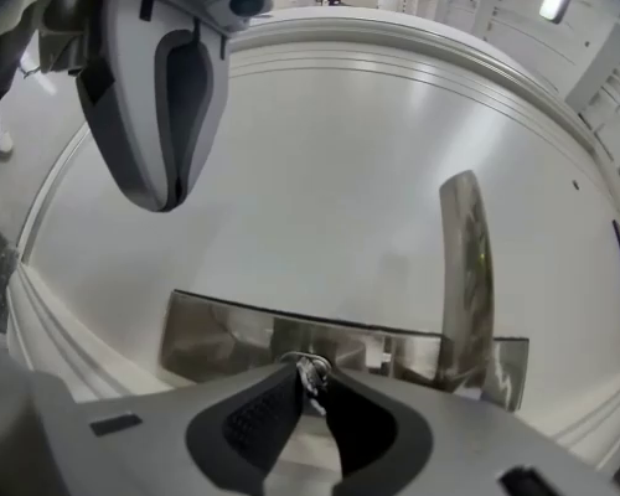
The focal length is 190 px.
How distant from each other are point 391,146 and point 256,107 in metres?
0.198

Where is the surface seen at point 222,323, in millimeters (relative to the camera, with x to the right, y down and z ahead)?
(-66, 55, 124)

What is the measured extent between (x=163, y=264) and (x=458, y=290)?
0.231 m

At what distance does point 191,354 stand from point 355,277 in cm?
14.1

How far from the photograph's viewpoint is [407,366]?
98 mm

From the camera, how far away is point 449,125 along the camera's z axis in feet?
0.670

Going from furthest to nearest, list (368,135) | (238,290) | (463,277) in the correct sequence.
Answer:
(368,135) → (238,290) → (463,277)

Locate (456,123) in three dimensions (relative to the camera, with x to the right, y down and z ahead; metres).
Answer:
(0.211, -0.190, 0.207)

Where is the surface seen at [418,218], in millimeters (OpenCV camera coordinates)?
(97, -28, 154)

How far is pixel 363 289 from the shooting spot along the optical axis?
0.134 meters

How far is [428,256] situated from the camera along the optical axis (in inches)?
5.52

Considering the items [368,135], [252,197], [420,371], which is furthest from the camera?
[368,135]

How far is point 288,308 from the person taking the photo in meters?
0.132

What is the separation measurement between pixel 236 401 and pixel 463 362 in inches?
3.79

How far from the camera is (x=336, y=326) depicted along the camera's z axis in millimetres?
118

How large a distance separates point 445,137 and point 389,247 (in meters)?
0.189

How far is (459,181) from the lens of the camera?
0.084 meters

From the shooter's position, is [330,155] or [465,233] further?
[330,155]

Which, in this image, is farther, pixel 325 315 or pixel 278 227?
pixel 278 227

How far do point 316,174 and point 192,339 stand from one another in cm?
18.2

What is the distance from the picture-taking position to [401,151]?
185 millimetres

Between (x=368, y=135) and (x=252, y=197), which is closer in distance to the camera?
(x=252, y=197)

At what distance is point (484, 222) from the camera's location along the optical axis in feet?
0.230
